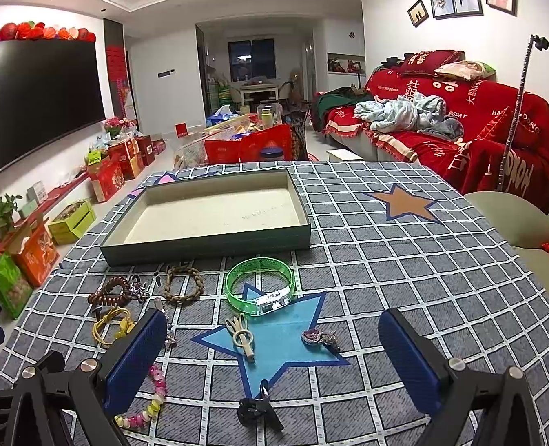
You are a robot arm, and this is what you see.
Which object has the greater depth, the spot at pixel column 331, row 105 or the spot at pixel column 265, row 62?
the spot at pixel column 265, row 62
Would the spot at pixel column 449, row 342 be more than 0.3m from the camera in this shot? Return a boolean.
false
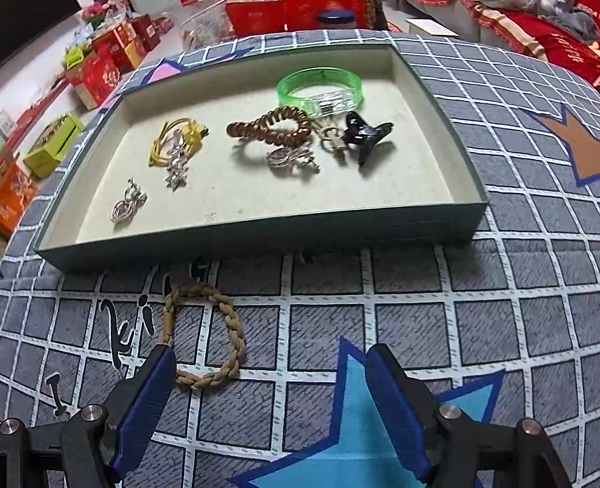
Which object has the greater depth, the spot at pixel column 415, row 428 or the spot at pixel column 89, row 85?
the spot at pixel column 89, row 85
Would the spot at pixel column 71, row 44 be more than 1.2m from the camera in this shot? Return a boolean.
true
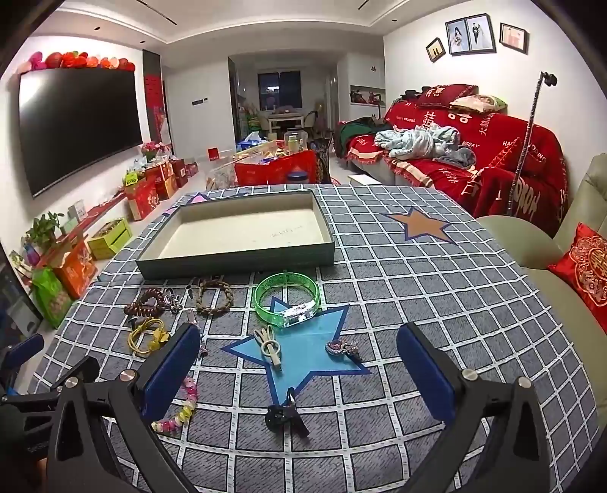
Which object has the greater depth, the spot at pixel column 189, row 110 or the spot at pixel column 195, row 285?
the spot at pixel column 189, row 110
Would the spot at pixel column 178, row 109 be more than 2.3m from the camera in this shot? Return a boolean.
true
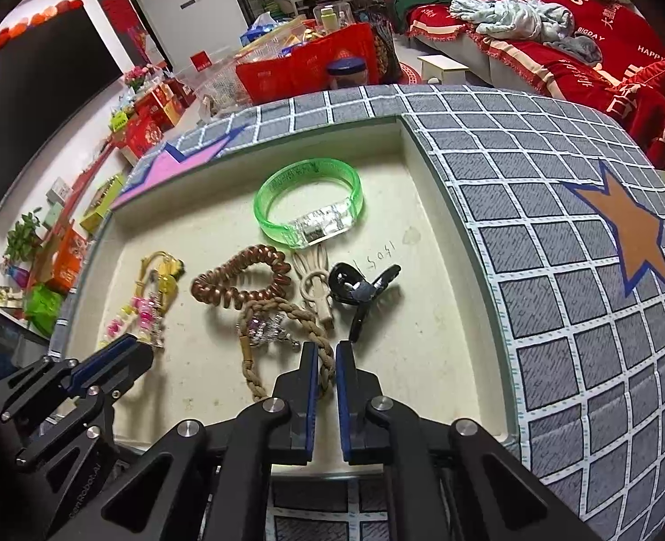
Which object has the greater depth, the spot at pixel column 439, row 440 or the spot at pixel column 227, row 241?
the spot at pixel column 227, row 241
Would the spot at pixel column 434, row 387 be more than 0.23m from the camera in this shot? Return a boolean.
false
